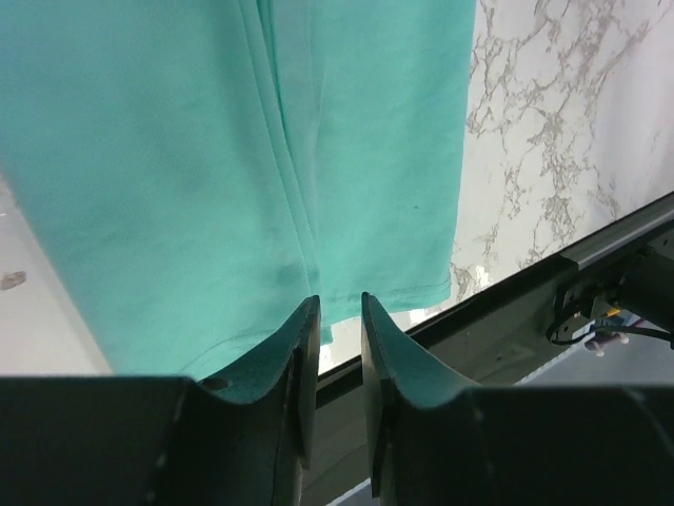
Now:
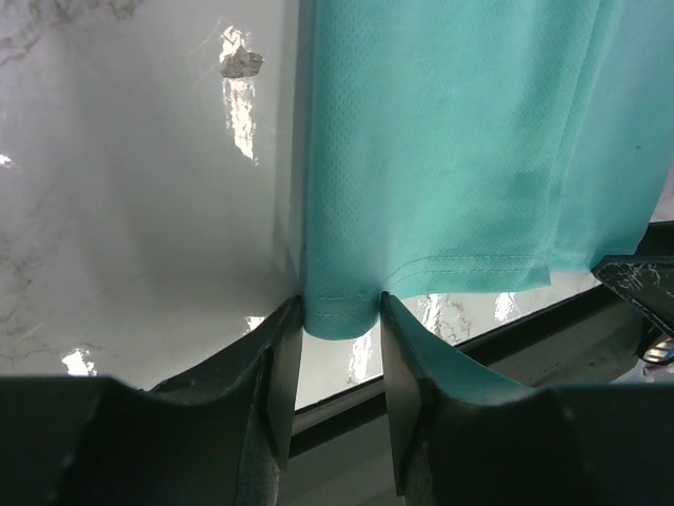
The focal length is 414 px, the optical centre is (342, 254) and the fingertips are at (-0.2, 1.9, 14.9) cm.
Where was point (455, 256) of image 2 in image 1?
[251, 334]
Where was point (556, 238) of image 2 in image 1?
[357, 291]
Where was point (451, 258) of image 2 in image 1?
[248, 336]
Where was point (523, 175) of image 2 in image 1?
[285, 267]
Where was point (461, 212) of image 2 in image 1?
[244, 303]
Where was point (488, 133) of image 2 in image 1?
[241, 248]
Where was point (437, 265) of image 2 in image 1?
[239, 342]
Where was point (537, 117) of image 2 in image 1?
[274, 230]
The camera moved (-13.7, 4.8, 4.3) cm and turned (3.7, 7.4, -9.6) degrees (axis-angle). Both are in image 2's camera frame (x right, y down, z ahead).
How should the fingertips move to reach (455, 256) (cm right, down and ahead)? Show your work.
In image 1: (251, 334)
Lens distortion: small
With the camera's turn undone = (251, 334) rotated by (-3.7, -7.4, 9.6) degrees = (176, 344)
Parallax in x = 176 - 455 = -279 px
Pixels from centre = 176 - 342 = -166 px
Depth = (focal length × move right - pixels from centre × move ahead) / parallax = (414 × (-13.7) - (-166) × 4.3) / (-279) = (-5671.8 - (-713.8)) / (-279) = -4958 / (-279) = 17.8 cm
Right of the camera = (x - centre x) × depth / focal length = (455 - 342) × 17.8 / 414 = 4.9 cm
Down from the camera = (y - centre y) × depth / focal length = (256 - 254) × 17.8 / 414 = 0.1 cm
Offset = (right, down, depth) - fingertips = (4.9, 0.1, 17.8) - (-0.2, 1.9, 14.9) = (5.1, -1.8, 2.9) cm
Is that point where the fingertips would close? no
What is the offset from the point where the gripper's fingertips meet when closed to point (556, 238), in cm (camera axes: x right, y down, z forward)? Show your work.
In image 1: (357, 291)
Lens distortion: small
With the camera's turn undone = (357, 291) rotated by (-3.7, -7.4, 9.6) degrees = (295, 316)
Parallax in x = 295 - 556 = -261 px
Pixels from centre = 295 - 342 = -47 px
Depth = (focal length × move right - pixels from centre × move ahead) / parallax = (414 × (-13.7) - (-47) × 4.3) / (-261) = (-5671.8 - (-202.1)) / (-261) = -5469.7 / (-261) = 21.0 cm
Right of the camera = (x - centre x) × depth / focal length = (556 - 342) × 21.0 / 414 = 10.9 cm
Down from the camera = (y - centre y) × depth / focal length = (238 - 254) × 21.0 / 414 = -0.8 cm
Offset = (right, down, depth) - fingertips = (10.9, -0.8, 21.0) - (-0.2, 1.9, 14.9) = (11.1, -2.7, 6.1) cm
Is that point where the fingertips would close? no
